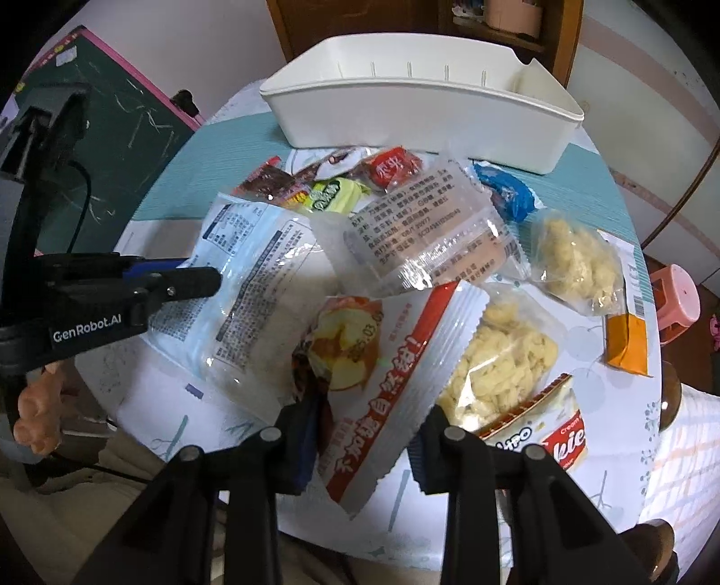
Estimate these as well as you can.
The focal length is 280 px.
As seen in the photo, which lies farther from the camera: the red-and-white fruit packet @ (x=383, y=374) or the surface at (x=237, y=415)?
the surface at (x=237, y=415)
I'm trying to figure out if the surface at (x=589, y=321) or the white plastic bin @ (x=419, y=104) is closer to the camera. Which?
the surface at (x=589, y=321)
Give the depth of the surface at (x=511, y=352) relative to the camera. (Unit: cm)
13.1 cm
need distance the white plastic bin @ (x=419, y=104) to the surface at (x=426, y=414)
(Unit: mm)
234 mm
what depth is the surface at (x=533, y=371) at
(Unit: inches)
5.0 in
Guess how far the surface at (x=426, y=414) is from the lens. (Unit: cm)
6.7 cm
